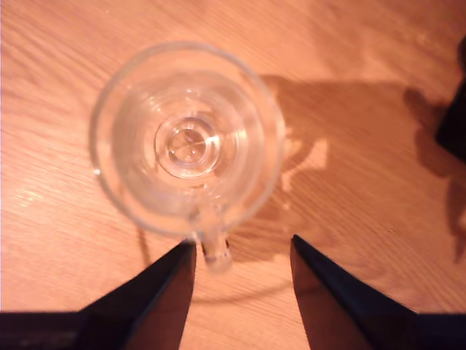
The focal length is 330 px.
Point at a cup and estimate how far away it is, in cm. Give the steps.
Position in the image: (186, 138)
Opposite edges: (102, 91), (271, 192)
Size in the image = √((271 − 102)² + (192 − 91)²) = 197 px
Physical size ≈ 12.7 cm
Depth = focal length × physical size / size in the image = 330 × 12.7 / 197 = 21.3 cm
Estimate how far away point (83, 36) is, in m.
0.205
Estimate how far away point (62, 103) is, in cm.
20.5
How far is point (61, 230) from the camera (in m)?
0.208
